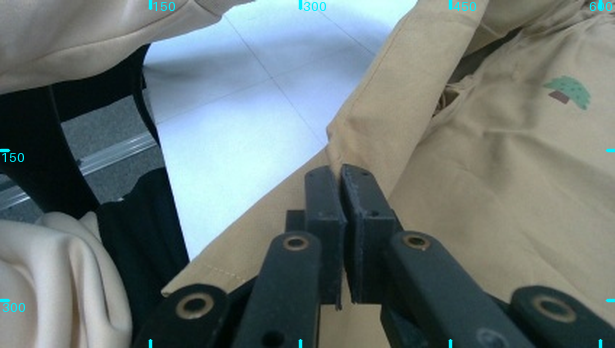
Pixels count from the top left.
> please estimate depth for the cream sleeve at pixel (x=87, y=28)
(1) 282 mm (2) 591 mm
(1) 282 mm
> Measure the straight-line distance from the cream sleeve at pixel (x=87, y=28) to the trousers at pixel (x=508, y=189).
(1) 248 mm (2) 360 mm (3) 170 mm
(2) 360 mm
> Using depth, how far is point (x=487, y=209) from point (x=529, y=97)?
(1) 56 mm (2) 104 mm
(2) 104 mm
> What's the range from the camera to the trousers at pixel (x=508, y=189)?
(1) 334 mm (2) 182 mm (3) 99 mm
(2) 182 mm
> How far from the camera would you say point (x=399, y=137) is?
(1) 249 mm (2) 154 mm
(2) 154 mm
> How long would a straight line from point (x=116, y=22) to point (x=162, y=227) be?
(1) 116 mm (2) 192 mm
(2) 192 mm
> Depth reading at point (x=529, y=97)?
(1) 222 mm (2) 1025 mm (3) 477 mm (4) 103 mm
(1) 222 mm
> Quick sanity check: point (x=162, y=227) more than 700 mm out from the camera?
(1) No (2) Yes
(1) No
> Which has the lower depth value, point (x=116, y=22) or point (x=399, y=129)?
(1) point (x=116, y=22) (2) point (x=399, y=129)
(2) point (x=399, y=129)
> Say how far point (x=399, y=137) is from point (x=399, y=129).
4 mm
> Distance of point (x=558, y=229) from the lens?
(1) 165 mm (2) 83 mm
(1) 165 mm
